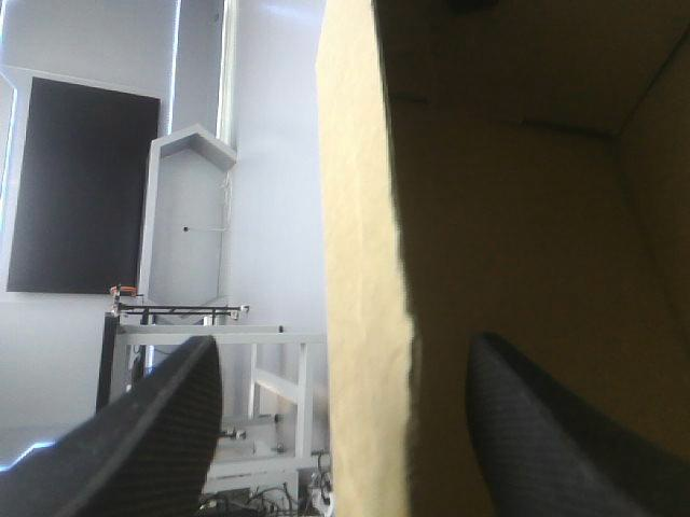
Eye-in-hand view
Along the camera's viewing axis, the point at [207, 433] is 109 millimetres out.
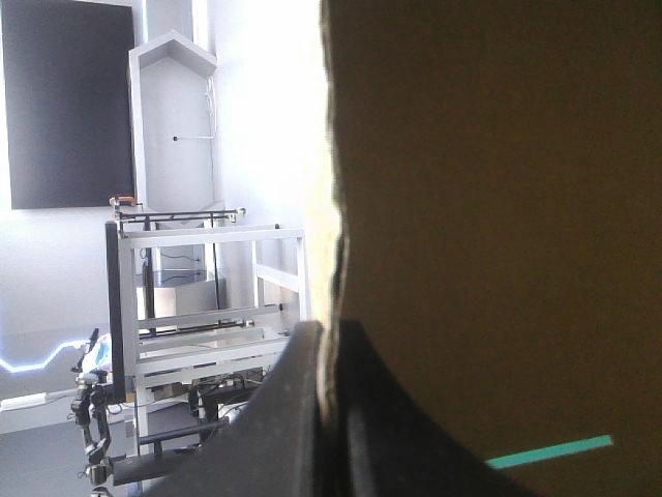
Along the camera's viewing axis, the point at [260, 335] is 2825 millimetres out.
